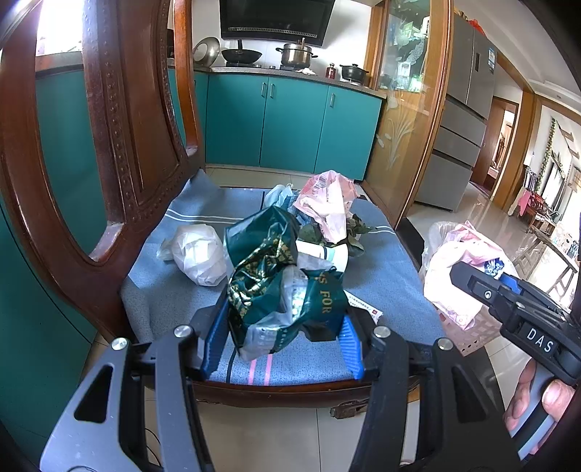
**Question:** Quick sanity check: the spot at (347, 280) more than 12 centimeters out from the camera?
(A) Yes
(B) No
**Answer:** A

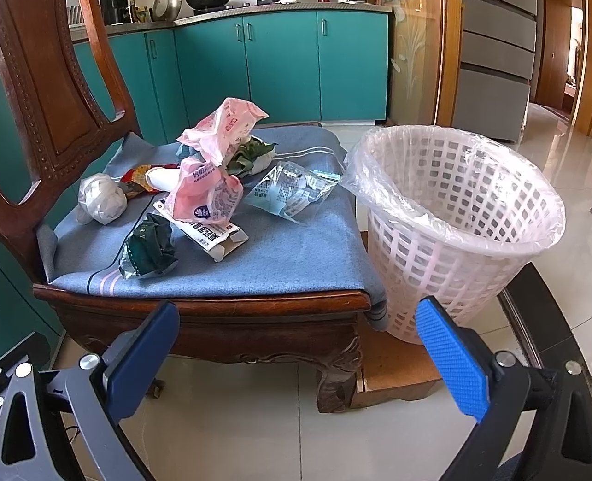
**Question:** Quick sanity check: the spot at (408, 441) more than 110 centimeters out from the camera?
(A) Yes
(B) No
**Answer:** B

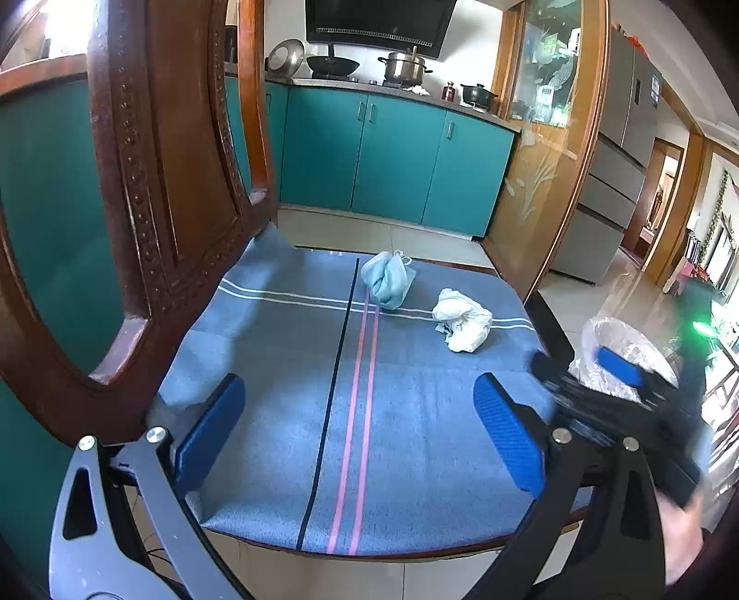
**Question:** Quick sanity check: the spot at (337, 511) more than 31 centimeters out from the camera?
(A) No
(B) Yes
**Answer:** A

